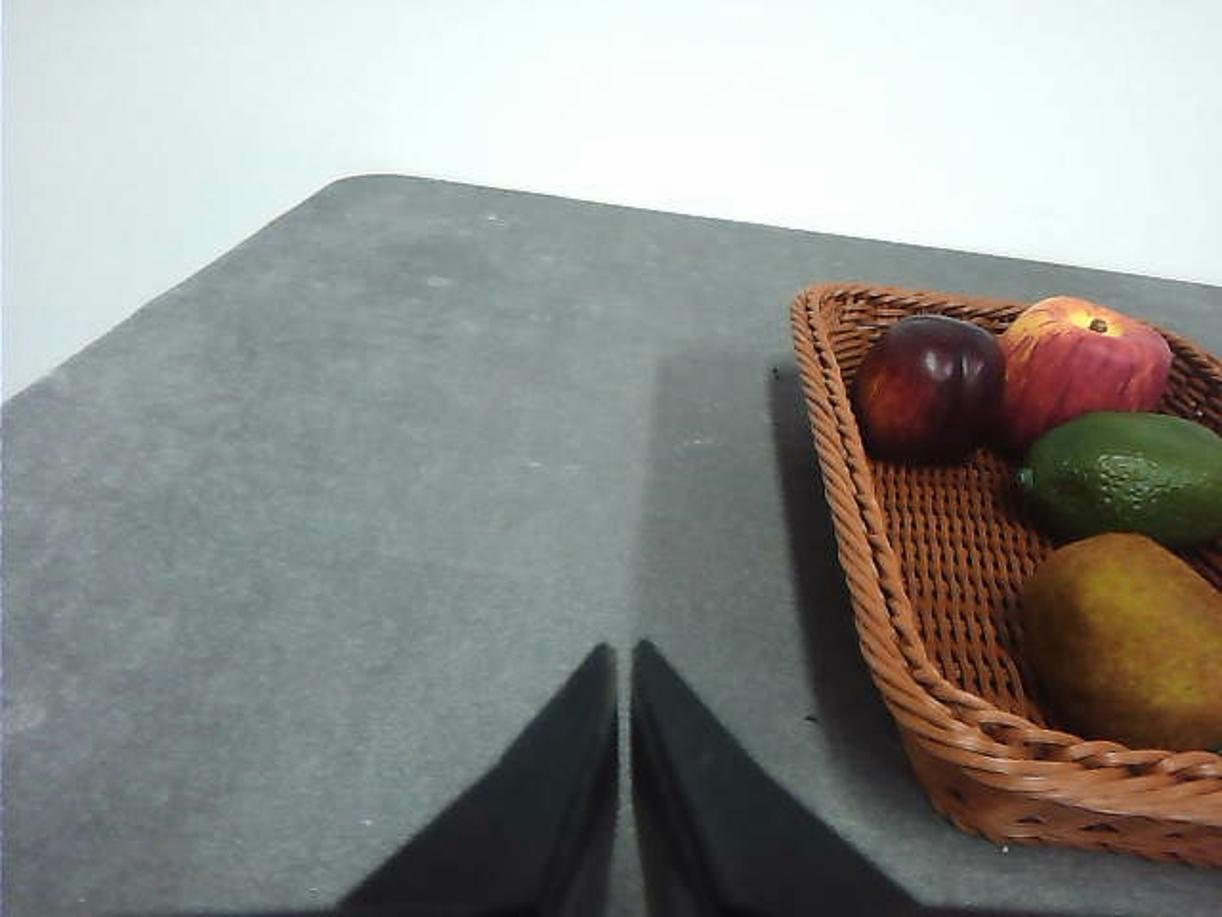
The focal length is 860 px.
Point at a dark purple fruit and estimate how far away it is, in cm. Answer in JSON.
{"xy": [928, 383], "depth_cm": 36.0}
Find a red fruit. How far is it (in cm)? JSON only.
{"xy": [1083, 360], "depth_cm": 35.9}
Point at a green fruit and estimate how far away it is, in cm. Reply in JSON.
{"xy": [1125, 476], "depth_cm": 31.9}
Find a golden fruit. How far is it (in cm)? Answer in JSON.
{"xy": [1125, 640], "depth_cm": 24.3}
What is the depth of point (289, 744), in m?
0.24
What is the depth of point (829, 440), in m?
0.30
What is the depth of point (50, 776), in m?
0.23
